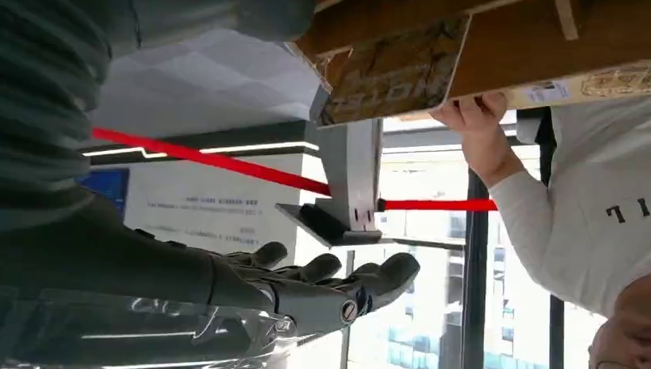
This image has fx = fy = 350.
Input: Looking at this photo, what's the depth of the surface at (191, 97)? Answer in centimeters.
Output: around 297 cm
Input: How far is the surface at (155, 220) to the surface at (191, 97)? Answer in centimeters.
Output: around 237 cm
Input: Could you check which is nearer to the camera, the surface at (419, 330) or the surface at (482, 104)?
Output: the surface at (482, 104)
